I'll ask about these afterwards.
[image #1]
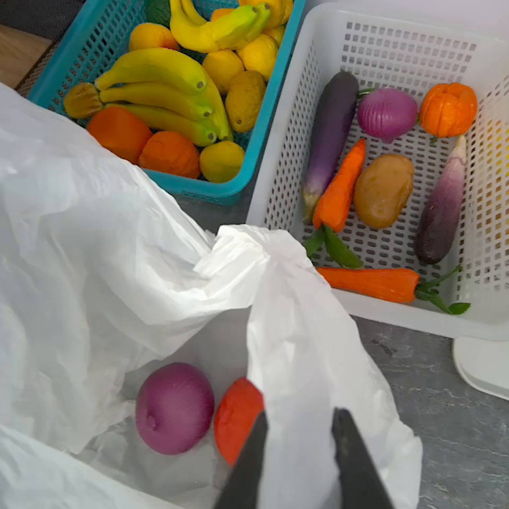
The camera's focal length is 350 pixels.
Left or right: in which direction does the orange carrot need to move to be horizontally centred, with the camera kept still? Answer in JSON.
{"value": "left"}
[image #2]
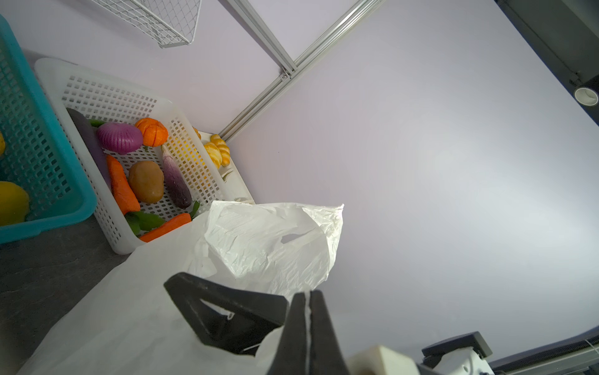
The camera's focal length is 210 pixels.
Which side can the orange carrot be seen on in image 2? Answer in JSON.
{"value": "left"}
